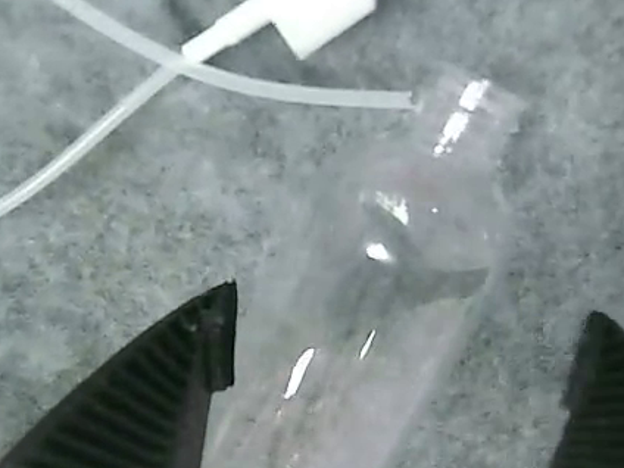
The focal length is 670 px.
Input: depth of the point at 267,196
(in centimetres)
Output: 15 centimetres
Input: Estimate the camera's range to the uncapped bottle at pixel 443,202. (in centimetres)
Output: 15 centimetres
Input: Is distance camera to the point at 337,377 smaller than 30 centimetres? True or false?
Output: True
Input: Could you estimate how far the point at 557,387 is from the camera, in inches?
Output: 7 inches
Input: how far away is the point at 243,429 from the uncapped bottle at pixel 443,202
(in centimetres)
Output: 8 centimetres
